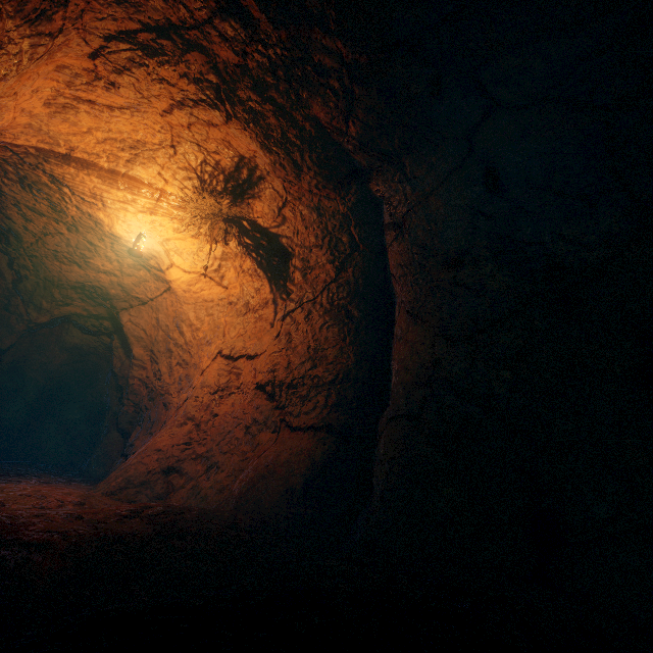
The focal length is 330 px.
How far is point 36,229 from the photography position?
22.0 feet

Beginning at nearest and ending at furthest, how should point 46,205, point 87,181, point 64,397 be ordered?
point 87,181 → point 46,205 → point 64,397

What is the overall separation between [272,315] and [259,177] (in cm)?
230

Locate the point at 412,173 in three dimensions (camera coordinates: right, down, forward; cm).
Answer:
(116, -206, 441)

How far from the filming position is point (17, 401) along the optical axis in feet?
25.7

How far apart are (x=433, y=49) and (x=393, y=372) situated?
366 cm

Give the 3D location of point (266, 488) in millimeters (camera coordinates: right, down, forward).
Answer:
(-647, 1754, 3541)

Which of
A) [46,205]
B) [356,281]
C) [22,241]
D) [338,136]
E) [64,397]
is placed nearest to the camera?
[338,136]

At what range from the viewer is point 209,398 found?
568 cm

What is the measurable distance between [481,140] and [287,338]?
12.1 ft

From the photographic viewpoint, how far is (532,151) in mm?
3701

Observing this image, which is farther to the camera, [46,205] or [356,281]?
[46,205]

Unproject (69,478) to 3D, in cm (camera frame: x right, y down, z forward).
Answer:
(-512, 302, 651)

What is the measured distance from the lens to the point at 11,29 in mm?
2699

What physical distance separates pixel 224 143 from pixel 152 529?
15.7 ft

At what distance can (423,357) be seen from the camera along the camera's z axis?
3.85 m

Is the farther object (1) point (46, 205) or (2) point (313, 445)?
(1) point (46, 205)

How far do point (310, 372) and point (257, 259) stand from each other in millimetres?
2681

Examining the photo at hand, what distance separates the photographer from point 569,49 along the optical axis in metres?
3.28

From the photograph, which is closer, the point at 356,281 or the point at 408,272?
the point at 408,272

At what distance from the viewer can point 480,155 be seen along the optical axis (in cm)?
400

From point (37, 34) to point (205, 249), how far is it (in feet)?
12.7

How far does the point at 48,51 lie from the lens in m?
3.25
